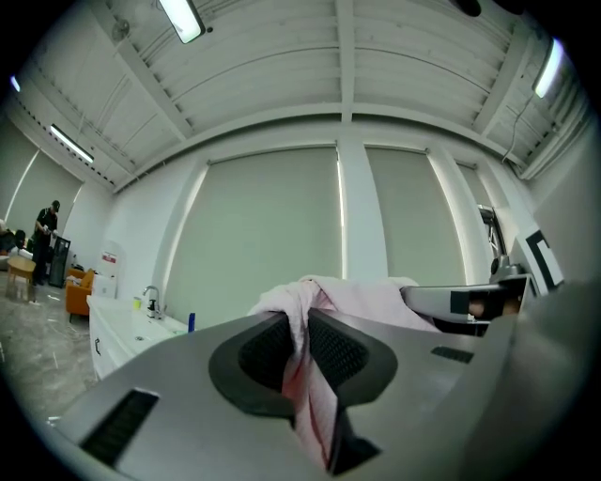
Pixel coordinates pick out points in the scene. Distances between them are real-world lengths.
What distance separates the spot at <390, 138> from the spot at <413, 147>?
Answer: approx. 30.0 centimeters
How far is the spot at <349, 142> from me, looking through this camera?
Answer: approx. 107.9 centimeters
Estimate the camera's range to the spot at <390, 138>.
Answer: approx. 108.3 centimeters
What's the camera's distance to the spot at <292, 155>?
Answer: approx. 131.1 centimeters
